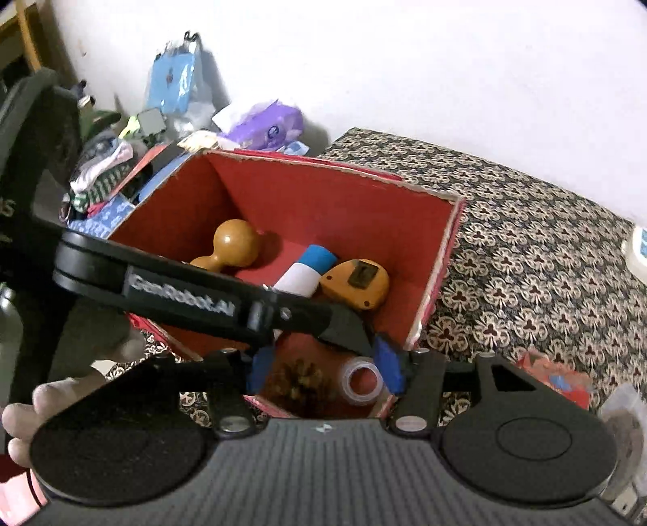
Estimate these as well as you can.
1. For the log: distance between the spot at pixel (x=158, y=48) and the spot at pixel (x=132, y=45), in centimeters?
22.1
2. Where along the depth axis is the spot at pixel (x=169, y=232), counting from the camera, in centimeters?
31.9
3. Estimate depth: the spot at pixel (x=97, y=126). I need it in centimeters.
50.2
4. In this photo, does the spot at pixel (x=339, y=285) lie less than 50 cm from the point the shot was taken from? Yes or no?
yes
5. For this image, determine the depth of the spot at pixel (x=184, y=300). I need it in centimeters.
8.6
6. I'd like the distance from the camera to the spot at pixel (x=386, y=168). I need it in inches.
18.3
